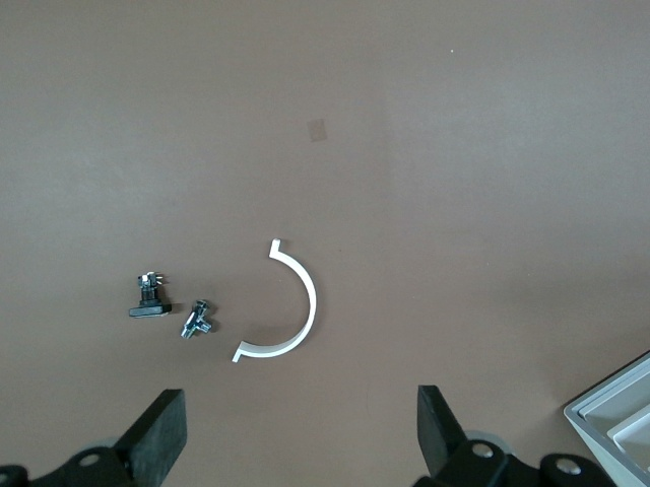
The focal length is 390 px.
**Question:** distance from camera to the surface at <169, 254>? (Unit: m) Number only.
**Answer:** 0.587

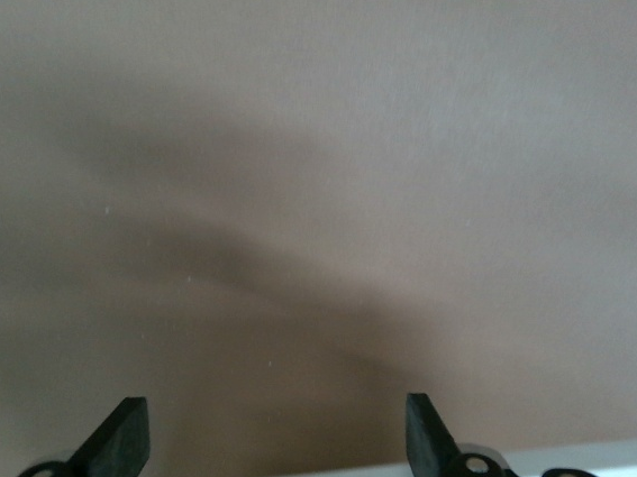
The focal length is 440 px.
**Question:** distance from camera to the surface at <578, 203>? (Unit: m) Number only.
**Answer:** 0.269

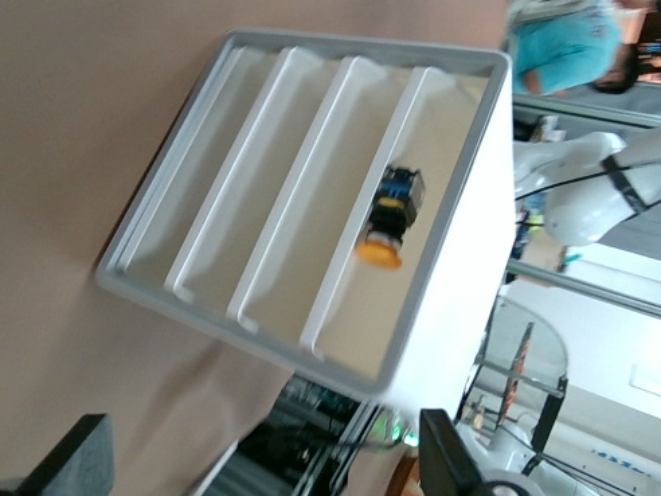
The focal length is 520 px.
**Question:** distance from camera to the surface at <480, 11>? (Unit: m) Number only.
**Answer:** 1.302

